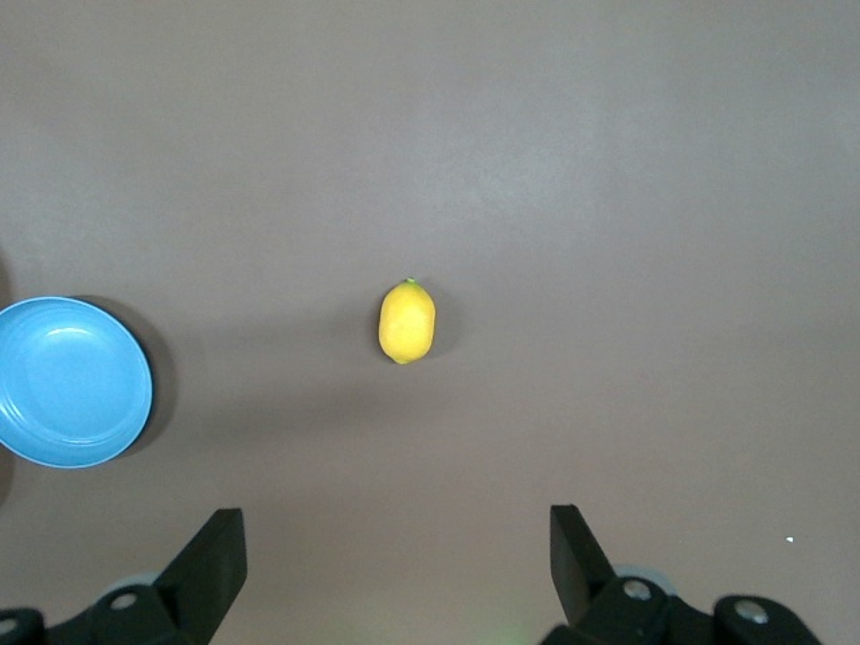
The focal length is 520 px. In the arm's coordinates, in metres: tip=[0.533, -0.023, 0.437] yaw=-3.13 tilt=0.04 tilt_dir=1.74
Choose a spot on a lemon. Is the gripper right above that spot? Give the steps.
Lemon: at (407, 316)
Where the gripper would land: (417, 323)
Offset right in the picture ≈ -0.010 m
Offset up in the picture ≈ 0.008 m
Picture right, in the arm's axes = (cos(yaw), sin(yaw)) = (cos(-3.13), sin(-3.13)) = (-1.000, -0.012)
Picture up, in the arm's axes = (-sin(yaw), cos(yaw)) = (0.012, -1.000)
Move = offset right × picture right + offset up × picture up = -0.010 × (-1.000, -0.012) + 0.008 × (0.012, -1.000) = (0.010, -0.008) m
Target = tip + move = (0.533, -0.023) + (0.010, -0.008) = (0.543, -0.031) m
Length of the move = √(0.010² + (-0.008)²) = 0.013 m
Lined up (within 0.02 m)? 0.013 < 0.02, so yes
